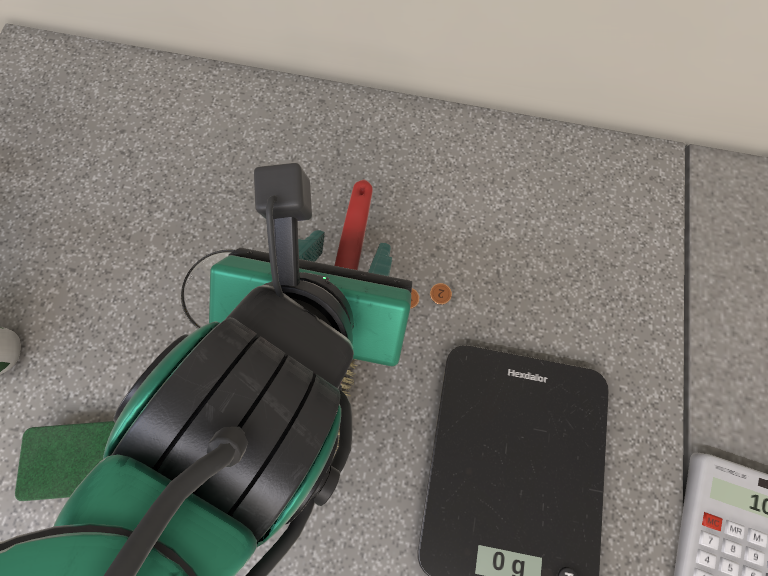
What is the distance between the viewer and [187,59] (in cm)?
55.4

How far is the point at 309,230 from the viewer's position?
1.627ft

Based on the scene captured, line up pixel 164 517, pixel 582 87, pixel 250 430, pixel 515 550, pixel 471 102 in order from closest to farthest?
1. pixel 164 517
2. pixel 250 430
3. pixel 515 550
4. pixel 582 87
5. pixel 471 102

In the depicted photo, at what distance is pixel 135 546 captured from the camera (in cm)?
9.7

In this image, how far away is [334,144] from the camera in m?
0.53

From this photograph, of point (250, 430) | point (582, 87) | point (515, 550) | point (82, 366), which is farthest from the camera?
point (582, 87)

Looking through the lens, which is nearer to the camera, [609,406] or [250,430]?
[250,430]

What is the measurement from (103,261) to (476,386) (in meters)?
0.43

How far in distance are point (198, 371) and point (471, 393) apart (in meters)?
0.34

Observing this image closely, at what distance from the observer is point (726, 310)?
0.48 metres

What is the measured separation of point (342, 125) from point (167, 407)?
18.32 inches

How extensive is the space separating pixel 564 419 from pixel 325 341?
0.32m

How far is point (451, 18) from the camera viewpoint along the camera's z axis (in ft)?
1.43

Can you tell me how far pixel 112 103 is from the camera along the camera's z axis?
534 millimetres

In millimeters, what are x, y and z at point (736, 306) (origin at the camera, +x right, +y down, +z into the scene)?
(401, 21, 483)

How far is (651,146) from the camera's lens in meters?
0.54

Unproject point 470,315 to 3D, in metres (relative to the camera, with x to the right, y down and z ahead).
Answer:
(0.096, 0.031, 0.474)

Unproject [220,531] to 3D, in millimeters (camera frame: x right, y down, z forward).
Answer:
(-51, 76, 132)

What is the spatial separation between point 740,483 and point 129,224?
70.1 centimetres

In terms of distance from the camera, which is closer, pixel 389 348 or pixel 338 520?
pixel 389 348

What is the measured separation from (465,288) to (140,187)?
15.78 inches

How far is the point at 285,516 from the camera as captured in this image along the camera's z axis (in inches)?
5.79

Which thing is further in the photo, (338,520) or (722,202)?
(722,202)
